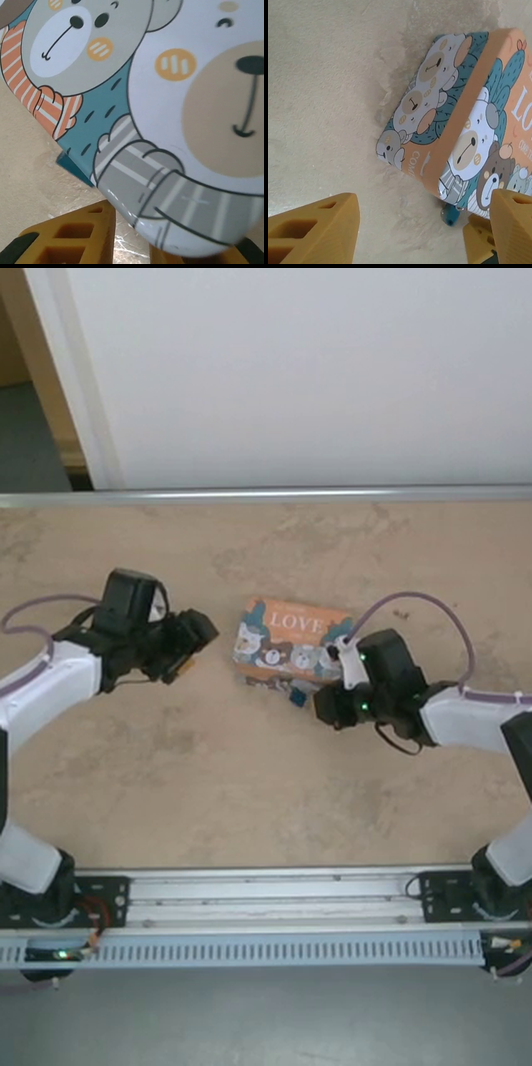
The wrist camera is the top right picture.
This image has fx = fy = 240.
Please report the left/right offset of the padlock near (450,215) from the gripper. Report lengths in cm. right: 2.9
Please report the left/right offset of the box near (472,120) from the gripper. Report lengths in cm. right: 2.9
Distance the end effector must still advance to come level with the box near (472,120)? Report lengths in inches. 2.7
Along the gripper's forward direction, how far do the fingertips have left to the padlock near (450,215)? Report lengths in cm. 11.9
